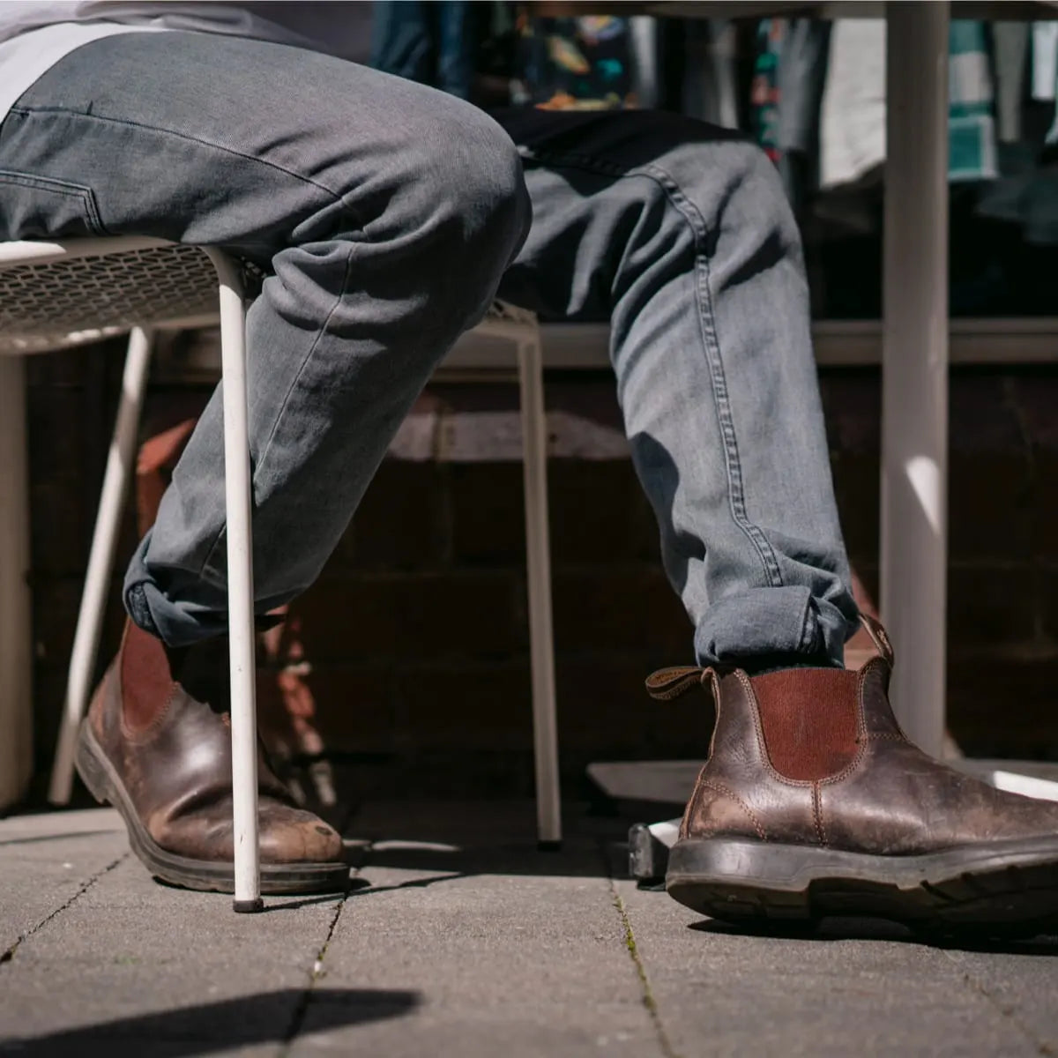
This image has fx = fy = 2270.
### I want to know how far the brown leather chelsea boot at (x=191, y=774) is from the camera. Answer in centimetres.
174.1

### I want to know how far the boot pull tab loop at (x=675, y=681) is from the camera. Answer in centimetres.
169.1

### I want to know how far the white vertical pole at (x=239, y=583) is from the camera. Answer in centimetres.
163.1

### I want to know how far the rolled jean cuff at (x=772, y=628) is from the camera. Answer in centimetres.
160.6

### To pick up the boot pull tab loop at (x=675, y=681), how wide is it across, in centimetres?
2.2

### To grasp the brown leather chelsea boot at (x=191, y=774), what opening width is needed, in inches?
4.1

